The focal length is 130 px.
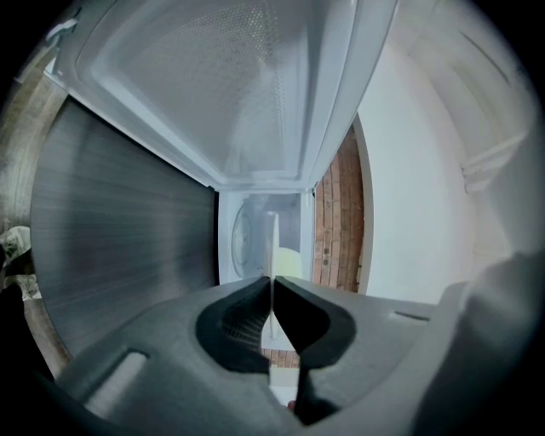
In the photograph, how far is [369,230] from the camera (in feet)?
2.152

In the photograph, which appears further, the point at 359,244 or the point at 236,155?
the point at 359,244

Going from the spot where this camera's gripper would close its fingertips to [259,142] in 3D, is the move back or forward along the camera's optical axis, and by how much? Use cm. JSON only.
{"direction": "forward", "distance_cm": 3.7}

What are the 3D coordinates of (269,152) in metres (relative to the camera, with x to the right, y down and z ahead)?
(-0.005, -0.091, 0.168)

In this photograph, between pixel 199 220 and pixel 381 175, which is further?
pixel 381 175

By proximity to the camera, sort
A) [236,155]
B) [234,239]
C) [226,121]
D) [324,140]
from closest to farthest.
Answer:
[226,121] → [324,140] → [236,155] → [234,239]

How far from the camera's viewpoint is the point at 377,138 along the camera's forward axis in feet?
2.053

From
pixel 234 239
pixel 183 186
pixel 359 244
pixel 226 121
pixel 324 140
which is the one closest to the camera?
pixel 226 121

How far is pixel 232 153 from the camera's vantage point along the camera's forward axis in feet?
0.548

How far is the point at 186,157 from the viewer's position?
0.154m

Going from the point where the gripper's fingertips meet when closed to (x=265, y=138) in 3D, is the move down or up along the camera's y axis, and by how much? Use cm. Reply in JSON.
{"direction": "up", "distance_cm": 14.8}

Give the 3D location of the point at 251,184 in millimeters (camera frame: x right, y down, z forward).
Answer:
(-45, -69, 264)

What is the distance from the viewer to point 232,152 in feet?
0.541

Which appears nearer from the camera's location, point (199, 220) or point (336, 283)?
point (199, 220)

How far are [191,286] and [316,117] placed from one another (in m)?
0.337

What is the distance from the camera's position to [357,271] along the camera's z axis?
0.735m

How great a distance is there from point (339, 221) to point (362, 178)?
13.73 inches

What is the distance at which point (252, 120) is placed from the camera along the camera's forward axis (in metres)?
0.110

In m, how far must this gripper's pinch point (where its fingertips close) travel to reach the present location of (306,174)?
0.175

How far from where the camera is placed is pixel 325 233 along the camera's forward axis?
2.526ft

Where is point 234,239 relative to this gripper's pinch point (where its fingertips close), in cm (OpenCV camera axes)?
(-11.0, 0.6, 21.9)

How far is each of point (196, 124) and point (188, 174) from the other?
0.125 metres

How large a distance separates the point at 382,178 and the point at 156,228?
986 millimetres

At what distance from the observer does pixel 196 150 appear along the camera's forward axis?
14.4 centimetres

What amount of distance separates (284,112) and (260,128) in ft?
0.108

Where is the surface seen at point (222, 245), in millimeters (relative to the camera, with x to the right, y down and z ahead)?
(-126, 72, 305)

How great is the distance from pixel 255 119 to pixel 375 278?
3.014 ft
